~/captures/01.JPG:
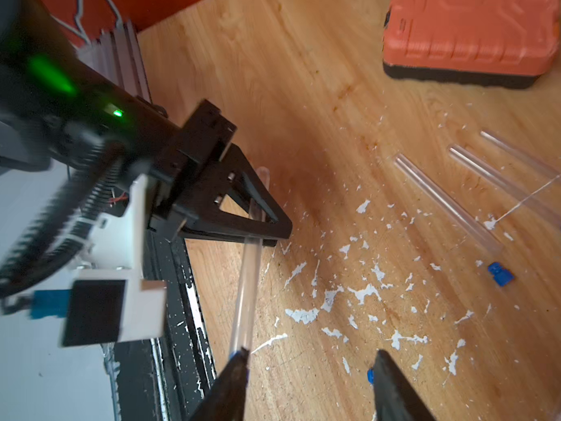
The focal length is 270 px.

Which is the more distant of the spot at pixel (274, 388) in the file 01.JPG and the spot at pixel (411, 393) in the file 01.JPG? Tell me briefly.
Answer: I think the spot at pixel (274, 388) in the file 01.JPG.
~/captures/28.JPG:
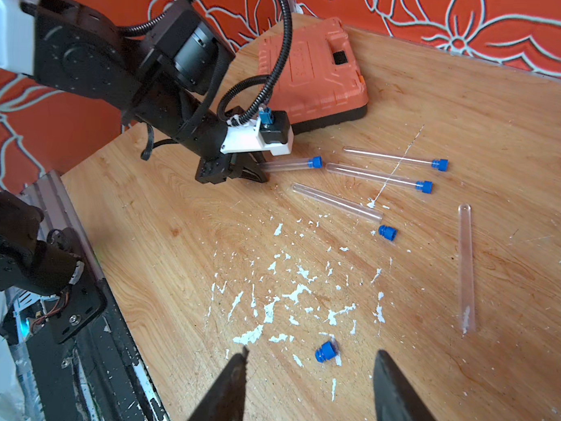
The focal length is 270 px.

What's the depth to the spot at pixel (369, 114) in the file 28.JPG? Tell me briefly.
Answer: Roughly 487 mm from the viewpoint.
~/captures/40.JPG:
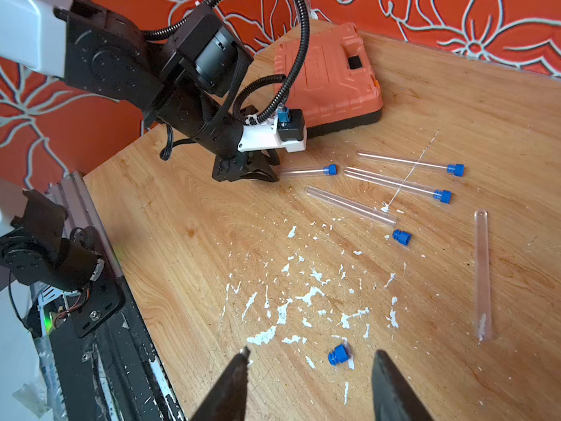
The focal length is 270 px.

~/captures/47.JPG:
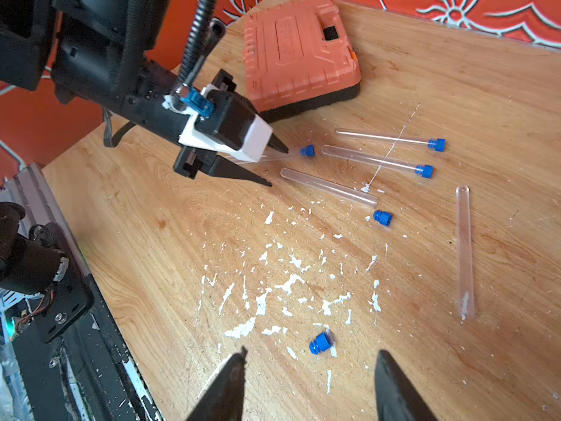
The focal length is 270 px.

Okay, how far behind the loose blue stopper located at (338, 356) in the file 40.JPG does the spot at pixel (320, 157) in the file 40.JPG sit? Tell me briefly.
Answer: It's 188 mm farther away.
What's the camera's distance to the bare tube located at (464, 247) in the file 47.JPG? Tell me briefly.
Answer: Estimated at 290 mm.
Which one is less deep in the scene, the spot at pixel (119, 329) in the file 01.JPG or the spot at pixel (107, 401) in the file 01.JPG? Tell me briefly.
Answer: It's the spot at pixel (119, 329) in the file 01.JPG.
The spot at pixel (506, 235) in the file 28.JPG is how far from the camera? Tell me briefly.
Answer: 305 mm from the camera.
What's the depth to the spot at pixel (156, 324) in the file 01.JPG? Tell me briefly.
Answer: 168 mm or so.
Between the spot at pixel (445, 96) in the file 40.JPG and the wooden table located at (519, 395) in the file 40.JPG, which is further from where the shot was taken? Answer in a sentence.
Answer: The spot at pixel (445, 96) in the file 40.JPG sits farther back.
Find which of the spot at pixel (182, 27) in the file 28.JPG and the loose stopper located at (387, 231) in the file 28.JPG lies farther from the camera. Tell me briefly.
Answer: Probably the loose stopper located at (387, 231) in the file 28.JPG.
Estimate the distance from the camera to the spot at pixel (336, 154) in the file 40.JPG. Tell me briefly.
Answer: Around 469 mm.
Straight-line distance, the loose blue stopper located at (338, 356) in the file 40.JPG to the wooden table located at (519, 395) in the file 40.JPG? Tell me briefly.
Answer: Just about 171 mm.
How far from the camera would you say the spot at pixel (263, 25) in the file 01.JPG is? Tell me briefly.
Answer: I'd estimate 477 mm.
